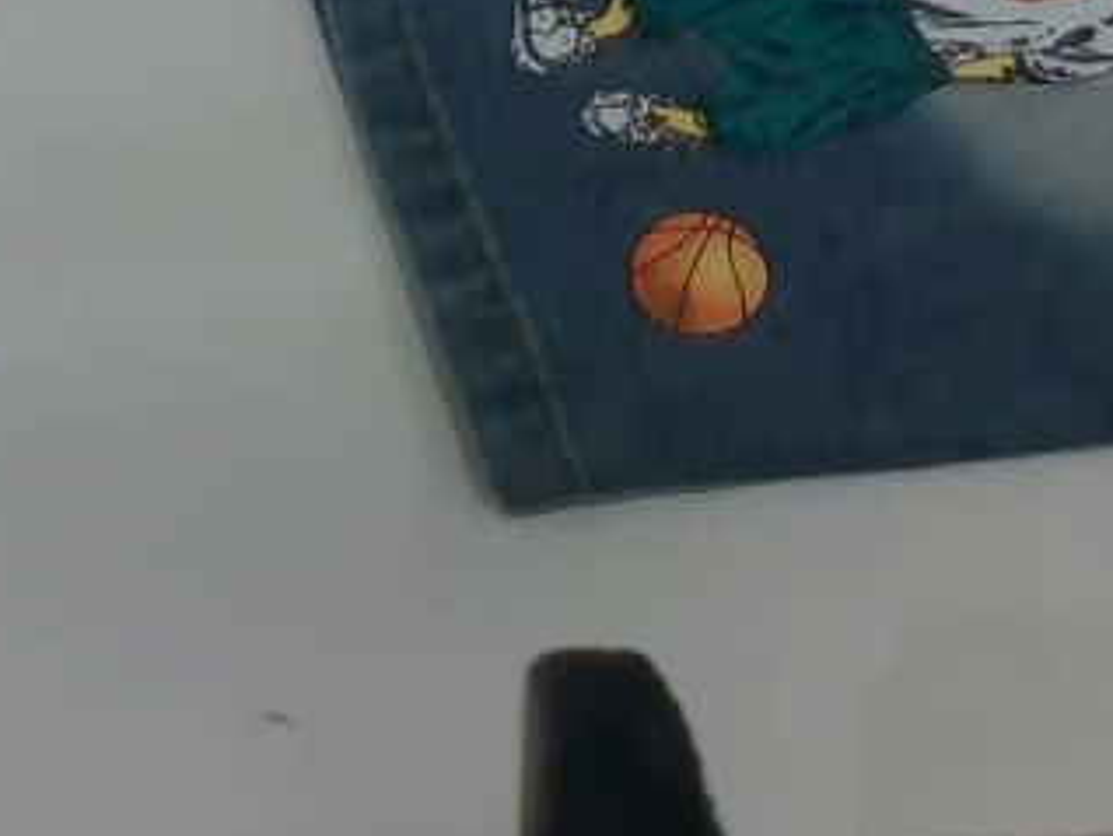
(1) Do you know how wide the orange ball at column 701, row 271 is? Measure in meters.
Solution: Around 0.025 meters.
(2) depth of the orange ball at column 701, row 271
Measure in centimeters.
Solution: Around 39.4 centimeters.
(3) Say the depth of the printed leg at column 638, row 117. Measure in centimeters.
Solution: Around 41.2 centimeters.
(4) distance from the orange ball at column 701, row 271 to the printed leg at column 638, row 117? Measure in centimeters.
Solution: Around 3.6 centimeters.
